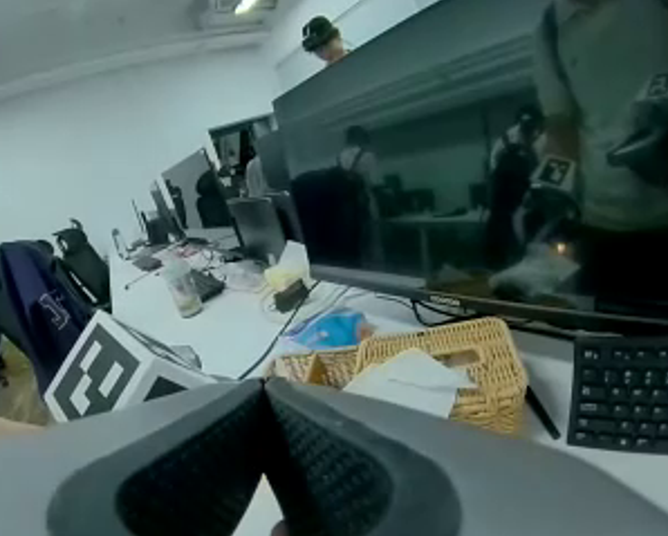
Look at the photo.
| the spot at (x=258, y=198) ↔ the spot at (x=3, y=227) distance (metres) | 3.54 |
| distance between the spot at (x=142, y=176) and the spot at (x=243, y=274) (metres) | 3.07 |
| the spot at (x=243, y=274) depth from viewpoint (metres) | 1.14 |
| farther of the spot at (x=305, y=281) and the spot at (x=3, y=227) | spot at (x=3, y=227) |
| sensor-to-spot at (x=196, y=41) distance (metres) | 3.25 |
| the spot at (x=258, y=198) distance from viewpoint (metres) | 1.02 |
